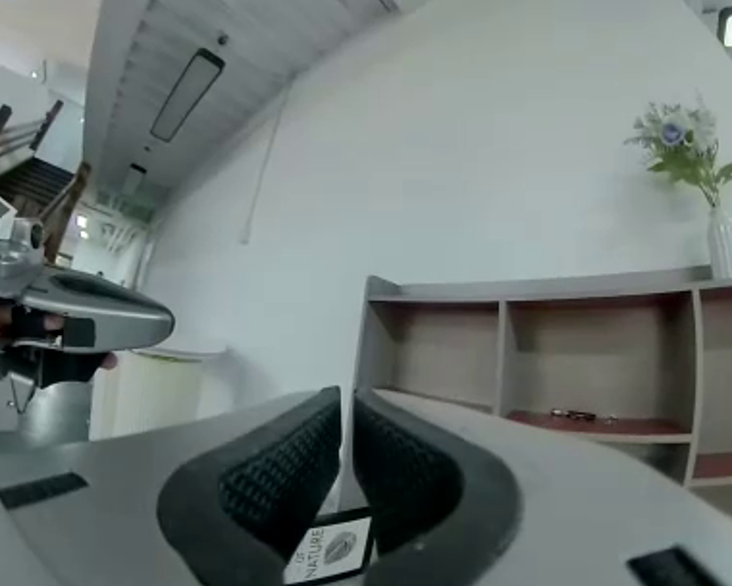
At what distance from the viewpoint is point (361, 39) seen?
1.296 meters

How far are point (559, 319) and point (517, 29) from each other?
3.120ft

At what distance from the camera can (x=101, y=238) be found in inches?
172.25

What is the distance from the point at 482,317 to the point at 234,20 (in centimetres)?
218.6

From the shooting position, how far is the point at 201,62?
1.239m

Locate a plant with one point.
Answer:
(692, 178)

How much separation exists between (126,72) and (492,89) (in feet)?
9.302

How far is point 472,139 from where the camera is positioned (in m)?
0.750

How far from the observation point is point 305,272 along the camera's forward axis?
3.579ft

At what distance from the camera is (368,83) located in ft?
3.721

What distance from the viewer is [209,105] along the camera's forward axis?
6.588 feet

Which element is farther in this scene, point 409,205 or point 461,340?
point 409,205

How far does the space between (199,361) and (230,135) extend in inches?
90.08

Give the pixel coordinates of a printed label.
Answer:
(332, 552)

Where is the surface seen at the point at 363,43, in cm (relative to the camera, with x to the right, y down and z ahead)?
(0.6, -138.2, 126.9)

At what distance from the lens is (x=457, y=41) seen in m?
0.851

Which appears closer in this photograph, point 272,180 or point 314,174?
point 314,174

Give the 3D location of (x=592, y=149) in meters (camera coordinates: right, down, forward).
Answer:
(0.541, -0.312, 0.541)
